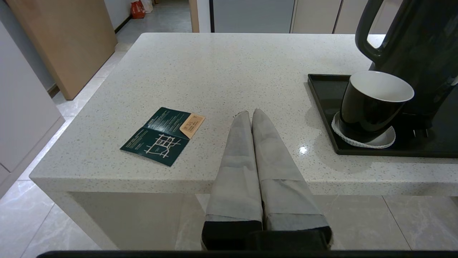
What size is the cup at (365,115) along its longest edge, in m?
0.120 meters

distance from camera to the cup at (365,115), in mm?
351 millimeters

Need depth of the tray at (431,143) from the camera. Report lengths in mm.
395 millimeters

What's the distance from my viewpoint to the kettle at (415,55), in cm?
38.0 centimeters

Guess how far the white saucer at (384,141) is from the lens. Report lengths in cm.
38.5 centimeters

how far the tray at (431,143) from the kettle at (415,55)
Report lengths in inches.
6.1 inches

